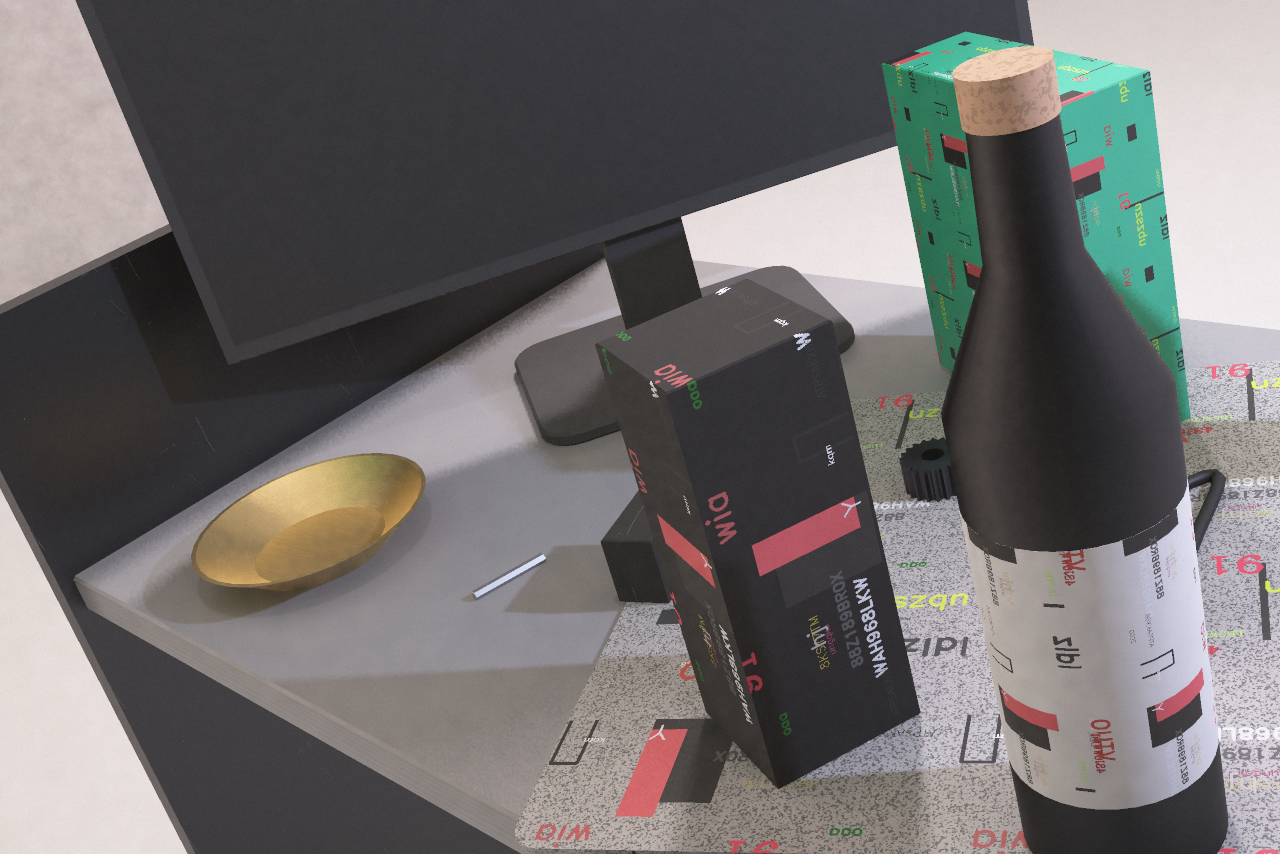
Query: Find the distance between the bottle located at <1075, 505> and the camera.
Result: 19.5 in
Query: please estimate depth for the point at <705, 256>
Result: 124.6 in
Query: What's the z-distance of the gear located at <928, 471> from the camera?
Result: 32.7 in
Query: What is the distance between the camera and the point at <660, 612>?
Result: 31.9 in
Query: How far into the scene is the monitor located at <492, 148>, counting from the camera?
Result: 39.6 in
